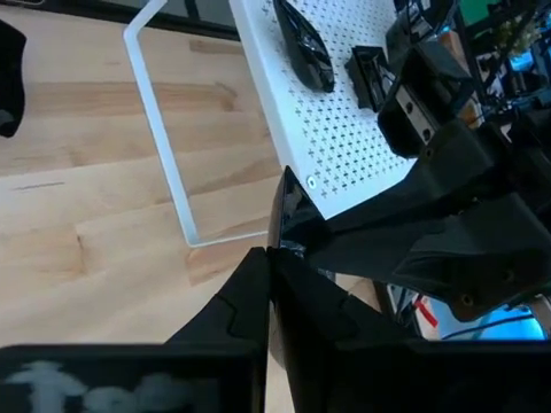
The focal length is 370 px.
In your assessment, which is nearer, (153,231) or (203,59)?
(153,231)

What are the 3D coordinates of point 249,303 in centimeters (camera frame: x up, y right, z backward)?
(-1.8, -0.5, -7.1)

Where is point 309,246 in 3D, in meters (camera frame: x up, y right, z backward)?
(-0.015, 0.012, -0.144)

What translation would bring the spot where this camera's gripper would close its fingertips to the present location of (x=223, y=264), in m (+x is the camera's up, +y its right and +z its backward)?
(-0.043, -0.057, -0.284)

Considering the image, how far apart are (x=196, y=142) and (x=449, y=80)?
0.274m

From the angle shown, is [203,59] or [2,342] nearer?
[2,342]

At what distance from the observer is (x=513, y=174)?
0.159m

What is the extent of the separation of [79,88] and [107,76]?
1.29 inches

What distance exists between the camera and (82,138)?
1.002 feet

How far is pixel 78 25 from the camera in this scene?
0.324 m

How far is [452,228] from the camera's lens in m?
0.145

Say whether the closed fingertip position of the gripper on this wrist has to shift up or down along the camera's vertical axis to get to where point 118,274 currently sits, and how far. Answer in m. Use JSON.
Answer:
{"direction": "down", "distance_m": 0.040}

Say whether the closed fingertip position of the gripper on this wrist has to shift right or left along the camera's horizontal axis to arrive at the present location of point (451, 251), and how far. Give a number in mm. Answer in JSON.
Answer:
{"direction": "right", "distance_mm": 62}

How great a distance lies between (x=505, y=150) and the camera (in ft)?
0.529

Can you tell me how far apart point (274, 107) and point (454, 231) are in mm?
158

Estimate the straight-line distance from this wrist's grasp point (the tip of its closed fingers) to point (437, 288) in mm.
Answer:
88

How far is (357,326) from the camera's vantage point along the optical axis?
6.4 centimetres

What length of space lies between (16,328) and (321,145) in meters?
0.258

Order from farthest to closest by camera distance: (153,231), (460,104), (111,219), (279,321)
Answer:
(153,231)
(111,219)
(460,104)
(279,321)

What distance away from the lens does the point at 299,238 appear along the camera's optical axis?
0.141 metres

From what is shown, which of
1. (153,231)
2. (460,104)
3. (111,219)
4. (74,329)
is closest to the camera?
(460,104)

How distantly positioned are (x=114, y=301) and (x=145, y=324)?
3.5 centimetres

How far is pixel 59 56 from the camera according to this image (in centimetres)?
30.4

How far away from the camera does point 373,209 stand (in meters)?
0.151

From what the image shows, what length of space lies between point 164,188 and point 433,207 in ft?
0.871

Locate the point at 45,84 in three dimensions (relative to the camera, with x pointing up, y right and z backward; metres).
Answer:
(0.101, -0.191, -0.291)
